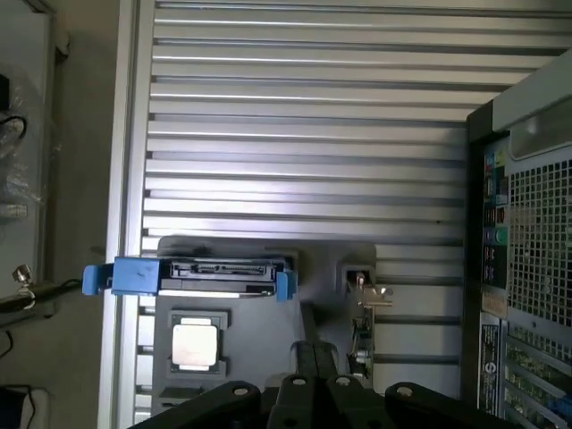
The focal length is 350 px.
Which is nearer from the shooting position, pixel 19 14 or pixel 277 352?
pixel 277 352

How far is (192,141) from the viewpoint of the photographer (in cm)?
36.1

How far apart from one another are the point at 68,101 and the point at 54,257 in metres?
0.55

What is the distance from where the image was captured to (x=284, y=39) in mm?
364

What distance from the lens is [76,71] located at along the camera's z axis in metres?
1.24

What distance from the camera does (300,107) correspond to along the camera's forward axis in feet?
1.18

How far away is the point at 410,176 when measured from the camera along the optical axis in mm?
355

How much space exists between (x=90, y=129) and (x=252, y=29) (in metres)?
1.08

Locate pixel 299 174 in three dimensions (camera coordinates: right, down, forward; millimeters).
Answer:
(15, -45, 357)

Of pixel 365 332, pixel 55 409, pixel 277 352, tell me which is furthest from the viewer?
pixel 55 409

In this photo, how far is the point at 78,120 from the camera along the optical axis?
1.22 metres

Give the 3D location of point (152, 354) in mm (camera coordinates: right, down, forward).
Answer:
(-133, 136, 351)

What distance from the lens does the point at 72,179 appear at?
1211mm

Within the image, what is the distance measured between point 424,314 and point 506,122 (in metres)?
0.19

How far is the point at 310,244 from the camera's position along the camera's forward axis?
1.145 ft

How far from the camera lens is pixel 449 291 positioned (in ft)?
1.14

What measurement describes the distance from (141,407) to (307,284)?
206mm

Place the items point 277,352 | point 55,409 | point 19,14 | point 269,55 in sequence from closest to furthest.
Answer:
point 277,352, point 269,55, point 19,14, point 55,409

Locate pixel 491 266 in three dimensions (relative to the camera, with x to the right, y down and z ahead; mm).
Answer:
(186, 44, 316)

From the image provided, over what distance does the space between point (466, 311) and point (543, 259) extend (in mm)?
102

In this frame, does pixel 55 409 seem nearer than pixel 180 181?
No

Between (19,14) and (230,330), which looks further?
(19,14)

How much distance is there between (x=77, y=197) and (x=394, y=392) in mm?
1344
